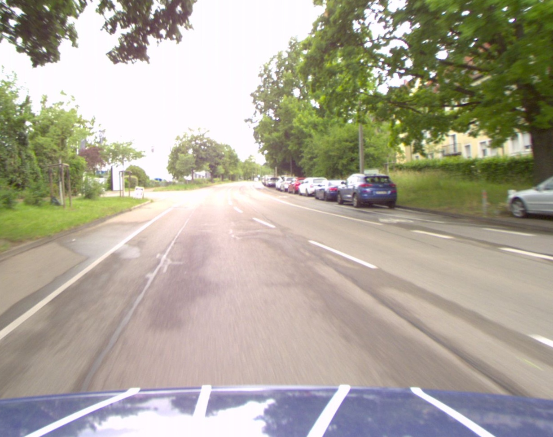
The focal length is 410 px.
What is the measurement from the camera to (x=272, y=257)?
907cm

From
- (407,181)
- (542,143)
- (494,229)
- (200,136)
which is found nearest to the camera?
(494,229)

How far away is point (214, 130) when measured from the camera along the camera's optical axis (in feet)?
247

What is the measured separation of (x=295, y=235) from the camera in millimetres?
12210

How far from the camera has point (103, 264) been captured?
796cm

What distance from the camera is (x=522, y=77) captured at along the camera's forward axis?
42.3 feet

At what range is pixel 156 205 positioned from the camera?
24.7 m

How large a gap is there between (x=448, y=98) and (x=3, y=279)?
22177mm

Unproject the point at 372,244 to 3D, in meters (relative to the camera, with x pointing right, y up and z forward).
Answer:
(2.23, -0.61, 10.74)

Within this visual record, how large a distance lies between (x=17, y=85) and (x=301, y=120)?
32.2 m

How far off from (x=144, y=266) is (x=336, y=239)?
18.3ft

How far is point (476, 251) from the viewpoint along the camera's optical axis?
985cm

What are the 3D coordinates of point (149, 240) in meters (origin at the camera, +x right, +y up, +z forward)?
(-3.62, -0.61, 11.13)

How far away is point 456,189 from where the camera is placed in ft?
81.9

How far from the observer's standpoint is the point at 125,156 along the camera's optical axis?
85.9 feet

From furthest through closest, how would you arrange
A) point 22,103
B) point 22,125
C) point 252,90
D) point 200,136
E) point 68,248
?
point 200,136 > point 252,90 > point 22,103 > point 22,125 > point 68,248

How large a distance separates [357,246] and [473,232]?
14.6ft

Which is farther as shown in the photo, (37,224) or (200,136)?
(200,136)

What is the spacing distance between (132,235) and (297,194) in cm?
2561

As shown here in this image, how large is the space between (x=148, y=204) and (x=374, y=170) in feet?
67.3

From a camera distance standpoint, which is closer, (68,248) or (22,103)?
(68,248)

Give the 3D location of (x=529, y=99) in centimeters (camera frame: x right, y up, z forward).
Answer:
(852, 418, 1552)
